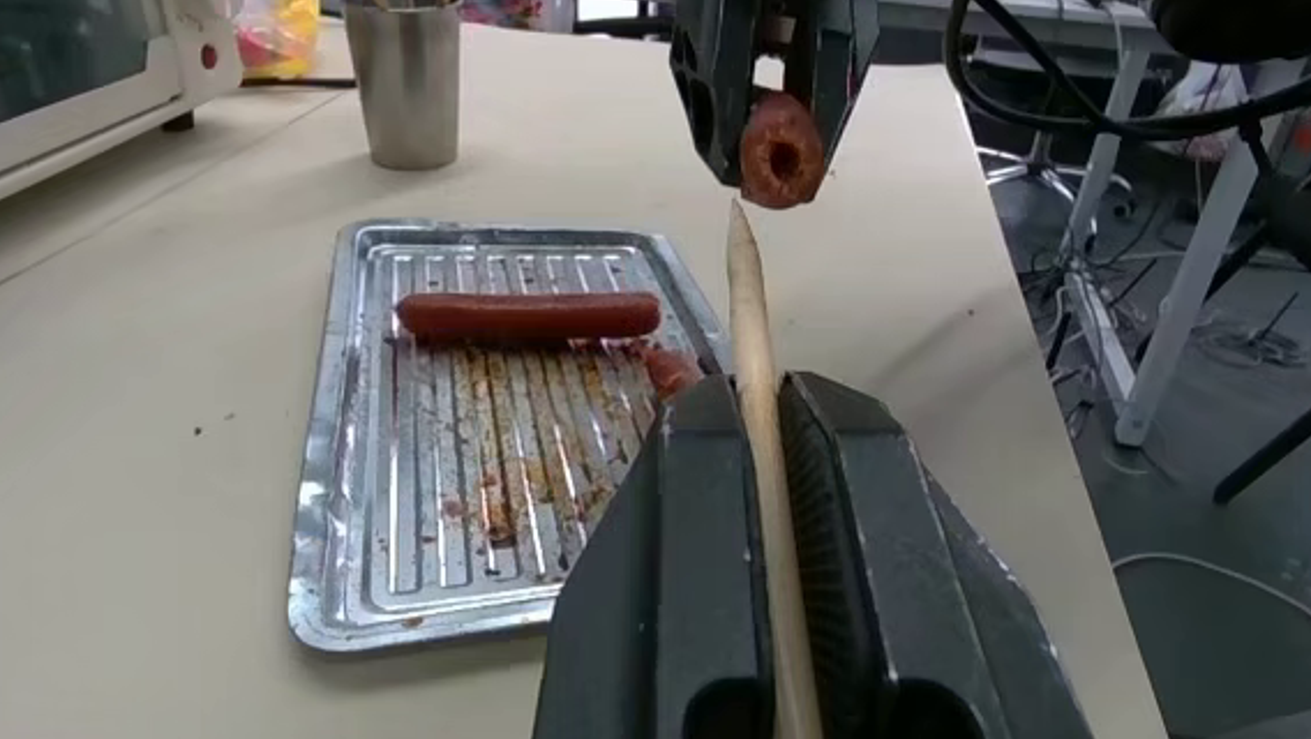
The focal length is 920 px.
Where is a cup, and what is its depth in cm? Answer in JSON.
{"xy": [405, 47], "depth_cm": 47.5}
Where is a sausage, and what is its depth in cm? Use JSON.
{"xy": [442, 317], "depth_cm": 32.7}
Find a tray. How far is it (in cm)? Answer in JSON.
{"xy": [460, 474], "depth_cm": 26.6}
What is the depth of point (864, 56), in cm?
20.9
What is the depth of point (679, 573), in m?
0.065
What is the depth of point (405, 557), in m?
0.237
